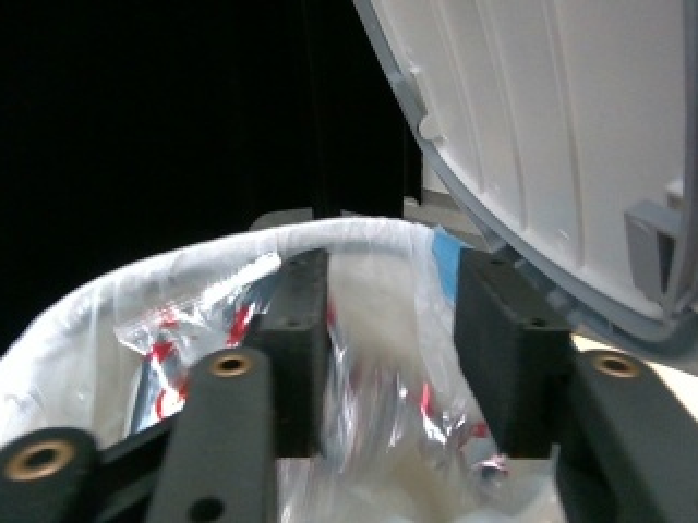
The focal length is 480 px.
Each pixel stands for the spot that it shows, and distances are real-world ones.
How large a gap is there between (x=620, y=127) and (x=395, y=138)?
1360 millimetres

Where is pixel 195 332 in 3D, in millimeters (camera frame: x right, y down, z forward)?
(-83, 38, 256)

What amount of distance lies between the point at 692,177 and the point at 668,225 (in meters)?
0.01

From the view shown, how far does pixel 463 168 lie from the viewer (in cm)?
22.4

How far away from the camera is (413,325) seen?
0.26 metres

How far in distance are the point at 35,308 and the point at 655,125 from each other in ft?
3.91

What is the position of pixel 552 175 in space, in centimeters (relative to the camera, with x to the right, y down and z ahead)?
(6.3, -2.7, 14.6)

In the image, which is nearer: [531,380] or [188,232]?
[531,380]

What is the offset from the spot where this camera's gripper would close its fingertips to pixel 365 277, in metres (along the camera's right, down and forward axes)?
(0.000, 0.003, 0.156)

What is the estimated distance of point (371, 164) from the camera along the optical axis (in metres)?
1.46

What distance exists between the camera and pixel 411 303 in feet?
0.83

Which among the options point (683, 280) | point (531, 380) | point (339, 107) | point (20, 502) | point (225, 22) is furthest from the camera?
point (339, 107)

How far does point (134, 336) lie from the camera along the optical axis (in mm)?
239

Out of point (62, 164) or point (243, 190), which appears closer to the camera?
point (62, 164)

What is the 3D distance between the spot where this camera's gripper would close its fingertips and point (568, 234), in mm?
76

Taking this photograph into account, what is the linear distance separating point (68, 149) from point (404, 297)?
3.253 feet

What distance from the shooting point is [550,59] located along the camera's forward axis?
4.62 inches

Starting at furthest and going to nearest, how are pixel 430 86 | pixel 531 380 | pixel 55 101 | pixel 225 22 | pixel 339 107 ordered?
pixel 339 107 → pixel 225 22 → pixel 55 101 → pixel 430 86 → pixel 531 380

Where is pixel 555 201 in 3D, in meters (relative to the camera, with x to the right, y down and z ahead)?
(0.067, -0.019, 0.153)

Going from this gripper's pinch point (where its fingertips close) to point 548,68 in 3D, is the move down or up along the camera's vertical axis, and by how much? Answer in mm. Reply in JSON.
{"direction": "up", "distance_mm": 56}

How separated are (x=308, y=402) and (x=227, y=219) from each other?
1335 millimetres

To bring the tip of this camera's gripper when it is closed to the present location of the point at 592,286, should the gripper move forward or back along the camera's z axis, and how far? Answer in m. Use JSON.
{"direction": "forward", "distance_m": 0.037}

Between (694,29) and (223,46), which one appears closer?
(694,29)

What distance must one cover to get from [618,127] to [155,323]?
221mm

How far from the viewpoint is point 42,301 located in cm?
102.9

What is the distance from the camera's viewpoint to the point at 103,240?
1.10 metres

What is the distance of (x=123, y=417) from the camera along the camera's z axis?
0.771 ft
